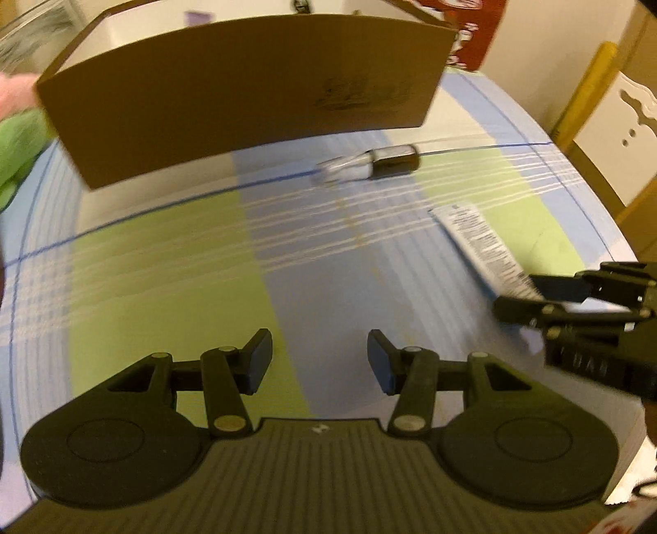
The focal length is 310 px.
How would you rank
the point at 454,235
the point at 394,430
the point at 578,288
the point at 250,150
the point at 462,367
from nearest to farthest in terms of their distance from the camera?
the point at 394,430
the point at 462,367
the point at 578,288
the point at 454,235
the point at 250,150

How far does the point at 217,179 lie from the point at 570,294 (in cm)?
28.1

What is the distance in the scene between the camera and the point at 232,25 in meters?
0.146

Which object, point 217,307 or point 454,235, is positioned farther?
point 454,235

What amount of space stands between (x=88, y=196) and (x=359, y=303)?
24.6cm

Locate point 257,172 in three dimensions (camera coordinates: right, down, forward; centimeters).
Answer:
(-5.1, -7.2, 23.7)

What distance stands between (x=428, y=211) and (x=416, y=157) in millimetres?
48

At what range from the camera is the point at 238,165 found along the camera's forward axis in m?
0.239

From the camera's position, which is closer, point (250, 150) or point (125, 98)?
point (125, 98)

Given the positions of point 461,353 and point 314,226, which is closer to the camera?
point 461,353

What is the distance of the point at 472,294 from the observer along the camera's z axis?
0.653 ft

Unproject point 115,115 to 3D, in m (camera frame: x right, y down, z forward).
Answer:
(-0.148, -0.106, 0.167)

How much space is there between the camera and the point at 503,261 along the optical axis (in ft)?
0.669

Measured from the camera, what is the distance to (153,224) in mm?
204

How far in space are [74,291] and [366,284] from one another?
0.693 feet

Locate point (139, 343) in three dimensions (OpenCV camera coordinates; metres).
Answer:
(-0.112, 0.051, 0.162)

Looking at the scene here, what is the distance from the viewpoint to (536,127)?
351 mm

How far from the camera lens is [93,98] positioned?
146 millimetres

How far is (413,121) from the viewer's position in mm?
282

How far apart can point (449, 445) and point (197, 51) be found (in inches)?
9.04

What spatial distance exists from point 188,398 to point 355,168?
0.649ft

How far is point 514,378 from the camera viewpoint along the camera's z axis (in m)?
0.071

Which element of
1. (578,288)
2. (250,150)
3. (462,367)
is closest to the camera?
(462,367)
